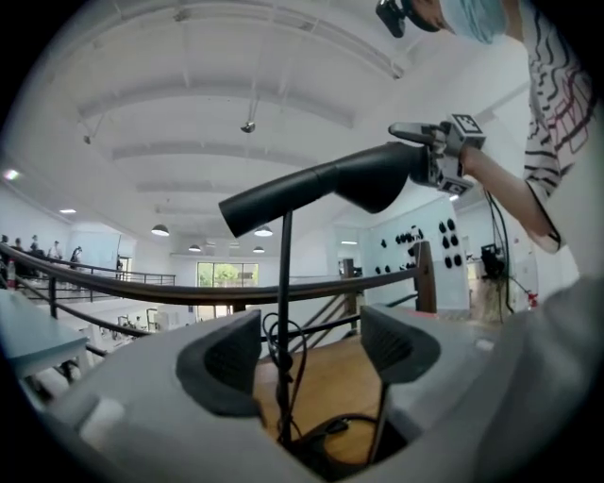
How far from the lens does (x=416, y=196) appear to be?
3.198 metres

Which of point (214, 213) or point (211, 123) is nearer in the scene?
point (211, 123)

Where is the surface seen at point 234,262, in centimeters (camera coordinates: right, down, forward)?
(-376.3, 117.0, 682.5)

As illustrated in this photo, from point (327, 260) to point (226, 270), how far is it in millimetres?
5447

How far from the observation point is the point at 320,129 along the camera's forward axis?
9.025ft

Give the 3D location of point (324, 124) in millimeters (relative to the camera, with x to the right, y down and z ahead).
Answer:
(358, -2529, 2589)

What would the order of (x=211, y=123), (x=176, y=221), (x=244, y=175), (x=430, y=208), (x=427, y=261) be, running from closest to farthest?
(x=427, y=261)
(x=211, y=123)
(x=430, y=208)
(x=244, y=175)
(x=176, y=221)

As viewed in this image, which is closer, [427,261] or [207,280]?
[427,261]

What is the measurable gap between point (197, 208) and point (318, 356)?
6588mm

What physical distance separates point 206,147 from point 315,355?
14.767 ft

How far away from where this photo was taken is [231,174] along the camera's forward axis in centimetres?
387.7

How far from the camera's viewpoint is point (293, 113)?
230.4 cm

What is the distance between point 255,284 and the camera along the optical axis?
274.71 inches

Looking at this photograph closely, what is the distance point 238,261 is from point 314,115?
6.924m

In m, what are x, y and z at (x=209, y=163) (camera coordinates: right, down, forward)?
(-2.751, -2.138, 3.236)

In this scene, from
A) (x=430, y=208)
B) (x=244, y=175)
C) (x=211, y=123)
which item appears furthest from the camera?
(x=244, y=175)

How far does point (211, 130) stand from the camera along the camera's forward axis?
2.376 m

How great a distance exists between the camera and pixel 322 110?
2.246 m

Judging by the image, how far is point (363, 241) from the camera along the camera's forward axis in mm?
4982

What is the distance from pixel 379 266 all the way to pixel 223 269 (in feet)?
23.219

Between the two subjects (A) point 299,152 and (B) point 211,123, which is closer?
(B) point 211,123

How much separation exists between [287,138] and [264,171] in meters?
1.333

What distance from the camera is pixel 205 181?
3941 millimetres
